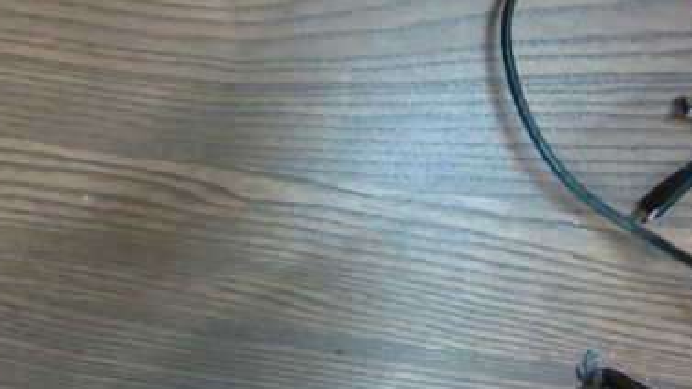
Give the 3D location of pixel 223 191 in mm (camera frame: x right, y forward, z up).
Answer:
(-59, 280, 1)

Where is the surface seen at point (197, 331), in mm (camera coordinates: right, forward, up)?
(-71, 279, -65)

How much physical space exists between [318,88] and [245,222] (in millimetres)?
72

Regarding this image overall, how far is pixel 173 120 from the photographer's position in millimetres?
278

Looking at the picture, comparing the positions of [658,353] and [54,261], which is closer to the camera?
[54,261]

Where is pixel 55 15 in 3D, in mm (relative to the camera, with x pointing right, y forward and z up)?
(-140, 273, 86)

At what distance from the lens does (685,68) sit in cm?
29.6

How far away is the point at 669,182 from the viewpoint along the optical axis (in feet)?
0.97

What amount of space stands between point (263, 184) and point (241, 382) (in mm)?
94

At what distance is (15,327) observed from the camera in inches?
10.74

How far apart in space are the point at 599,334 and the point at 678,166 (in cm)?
8.9

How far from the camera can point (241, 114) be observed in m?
0.28

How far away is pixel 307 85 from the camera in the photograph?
11.11 inches

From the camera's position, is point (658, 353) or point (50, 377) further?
point (658, 353)

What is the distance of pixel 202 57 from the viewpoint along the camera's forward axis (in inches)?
10.96

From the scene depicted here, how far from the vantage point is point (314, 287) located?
0.28 meters

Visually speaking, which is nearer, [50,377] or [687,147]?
[50,377]

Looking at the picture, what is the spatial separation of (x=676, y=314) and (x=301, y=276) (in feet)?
0.58

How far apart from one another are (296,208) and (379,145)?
0.161 feet

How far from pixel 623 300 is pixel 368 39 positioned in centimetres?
17.3

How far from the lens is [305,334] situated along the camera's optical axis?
0.28 meters
